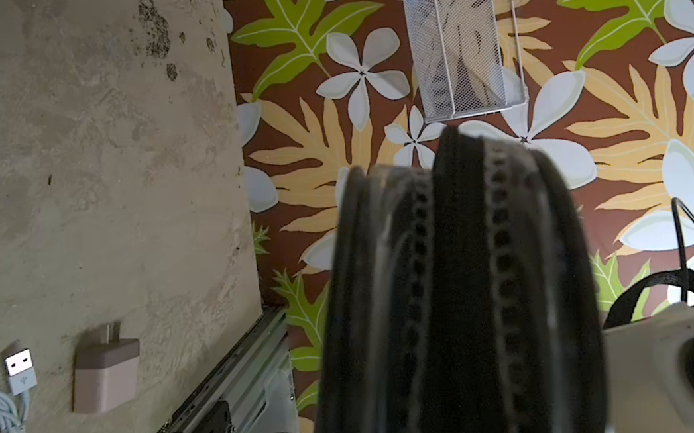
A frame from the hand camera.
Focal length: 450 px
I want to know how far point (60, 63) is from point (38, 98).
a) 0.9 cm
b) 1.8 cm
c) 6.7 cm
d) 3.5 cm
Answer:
d
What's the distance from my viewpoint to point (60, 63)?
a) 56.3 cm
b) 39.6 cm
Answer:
b
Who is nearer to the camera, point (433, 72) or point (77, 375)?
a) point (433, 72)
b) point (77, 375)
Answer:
b
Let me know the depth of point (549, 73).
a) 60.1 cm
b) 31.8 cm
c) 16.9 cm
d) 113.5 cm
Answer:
a
